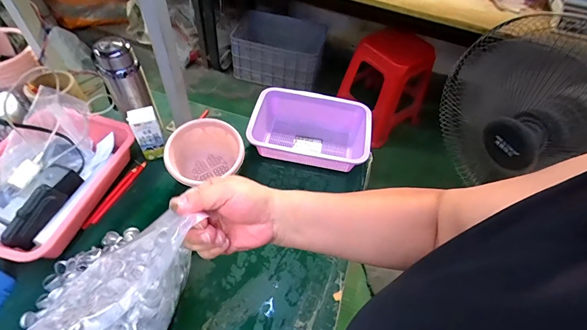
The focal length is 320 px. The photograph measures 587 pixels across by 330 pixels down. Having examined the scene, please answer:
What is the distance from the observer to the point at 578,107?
55.9 centimetres

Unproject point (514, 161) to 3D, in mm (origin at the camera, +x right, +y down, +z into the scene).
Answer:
(392, -6, 571)

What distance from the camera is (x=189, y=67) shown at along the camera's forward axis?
77.72 inches

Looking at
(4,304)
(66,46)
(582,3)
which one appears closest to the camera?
(4,304)

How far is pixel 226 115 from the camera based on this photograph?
807 millimetres

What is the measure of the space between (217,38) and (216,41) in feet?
0.066

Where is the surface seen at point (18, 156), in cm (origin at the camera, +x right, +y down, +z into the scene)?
(-52.1, -1.6, 61.0)

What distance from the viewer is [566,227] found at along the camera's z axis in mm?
183

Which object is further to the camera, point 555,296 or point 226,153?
point 226,153

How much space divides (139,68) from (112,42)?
2.61 inches

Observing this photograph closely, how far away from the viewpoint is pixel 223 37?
1746 millimetres

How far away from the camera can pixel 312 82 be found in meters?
1.790

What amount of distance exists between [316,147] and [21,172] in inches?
22.64

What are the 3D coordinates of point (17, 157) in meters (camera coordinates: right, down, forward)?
(-0.522, -0.015, 0.610)

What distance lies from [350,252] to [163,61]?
0.486 m

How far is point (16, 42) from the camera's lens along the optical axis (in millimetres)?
747

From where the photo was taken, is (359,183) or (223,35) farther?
(223,35)

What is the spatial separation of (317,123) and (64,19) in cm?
203.3

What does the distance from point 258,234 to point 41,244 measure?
435mm

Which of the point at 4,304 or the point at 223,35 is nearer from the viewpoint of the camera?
the point at 4,304

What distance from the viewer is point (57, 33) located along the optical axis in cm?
162.1

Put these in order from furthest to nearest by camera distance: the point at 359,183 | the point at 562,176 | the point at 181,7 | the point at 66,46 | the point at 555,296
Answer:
the point at 181,7 > the point at 66,46 > the point at 359,183 > the point at 562,176 > the point at 555,296

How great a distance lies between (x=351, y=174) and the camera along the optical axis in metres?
0.716
